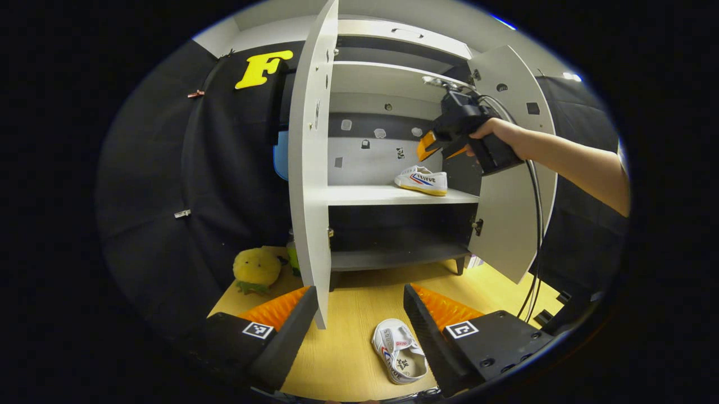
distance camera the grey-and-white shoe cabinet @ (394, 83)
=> 49.1 centimeters, roughly.
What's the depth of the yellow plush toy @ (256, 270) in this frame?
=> Estimated at 43.2 centimeters.
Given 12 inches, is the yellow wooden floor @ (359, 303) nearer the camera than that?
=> no
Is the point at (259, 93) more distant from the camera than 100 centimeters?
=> no
